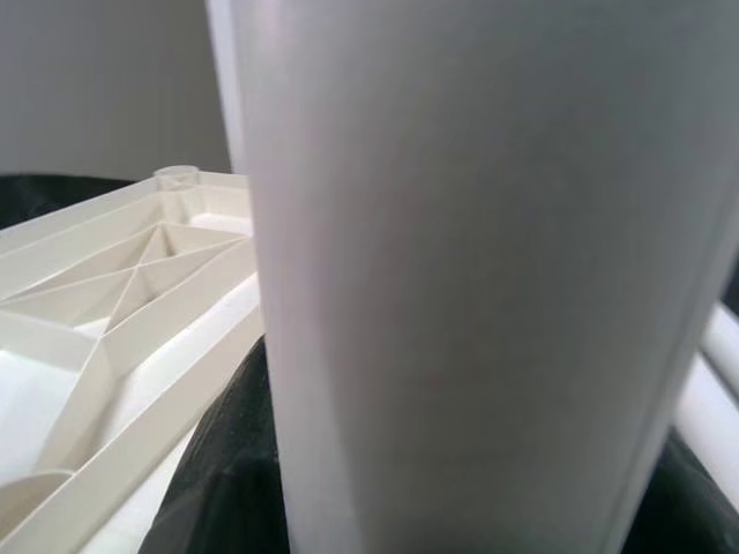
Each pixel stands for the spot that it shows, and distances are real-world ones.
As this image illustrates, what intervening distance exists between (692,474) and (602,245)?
1.50 inches

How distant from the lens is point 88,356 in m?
0.272

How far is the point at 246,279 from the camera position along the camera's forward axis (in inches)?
14.63

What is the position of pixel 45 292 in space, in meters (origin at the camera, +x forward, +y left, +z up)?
(0.317, 0.220, -0.015)

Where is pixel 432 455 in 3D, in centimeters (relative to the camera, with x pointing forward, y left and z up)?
(5.5, -0.8, -2.2)

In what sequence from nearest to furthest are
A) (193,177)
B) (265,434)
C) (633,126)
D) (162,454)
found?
(633,126) → (265,434) → (162,454) → (193,177)

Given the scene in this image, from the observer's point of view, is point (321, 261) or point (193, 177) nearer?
point (321, 261)

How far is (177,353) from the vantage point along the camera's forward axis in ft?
0.916

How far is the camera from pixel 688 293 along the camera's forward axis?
0.050 meters

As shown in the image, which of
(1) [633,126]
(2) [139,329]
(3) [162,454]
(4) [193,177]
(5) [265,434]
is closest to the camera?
(1) [633,126]

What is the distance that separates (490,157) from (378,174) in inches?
0.41

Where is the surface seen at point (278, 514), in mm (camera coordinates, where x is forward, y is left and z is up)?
(63, 12, -33)

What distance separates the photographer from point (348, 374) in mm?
53

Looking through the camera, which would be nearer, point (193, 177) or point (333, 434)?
point (333, 434)

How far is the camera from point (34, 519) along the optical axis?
0.544 feet

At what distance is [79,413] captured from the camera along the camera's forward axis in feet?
0.775

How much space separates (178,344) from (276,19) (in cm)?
27.4

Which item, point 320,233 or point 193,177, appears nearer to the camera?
point 320,233

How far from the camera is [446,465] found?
2.18 inches

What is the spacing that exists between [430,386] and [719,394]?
0.231 meters

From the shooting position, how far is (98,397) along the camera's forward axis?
25.2cm

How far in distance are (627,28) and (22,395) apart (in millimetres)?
313
